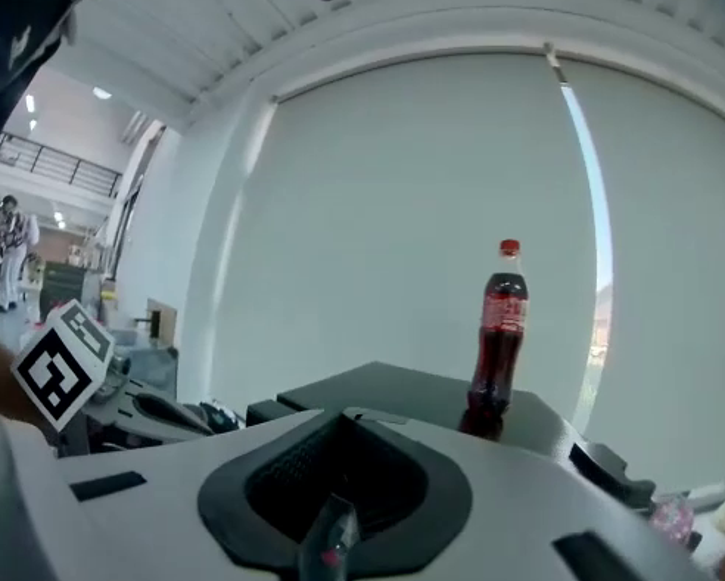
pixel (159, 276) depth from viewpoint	1.168 metres.
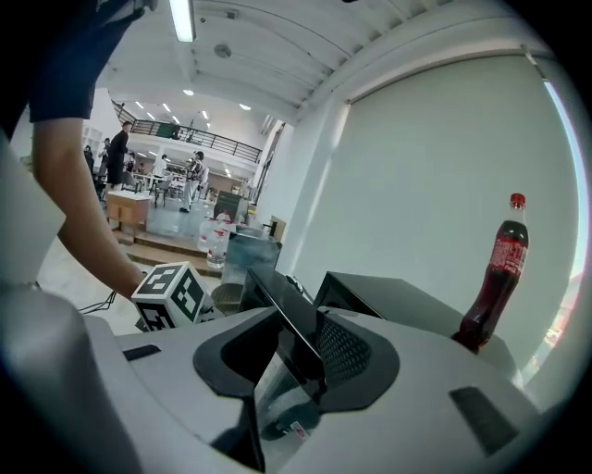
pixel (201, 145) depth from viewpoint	4.113 metres.
